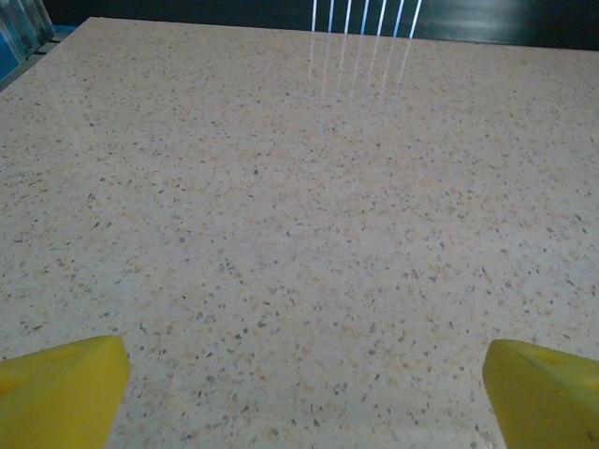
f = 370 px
How far is the spot at pixel (316, 304) from me, looking through this camera in inches?
about 7.2in
The spot at pixel (95, 153) and the spot at pixel (549, 282): which is further from the camera?
the spot at pixel (95, 153)
Has the spot at pixel (317, 223) got more than 15in of space between it and the camera? (yes/no)
no
If I'm looking through this camera, how far away is the spot at pixel (86, 285) in inches?
about 7.3in
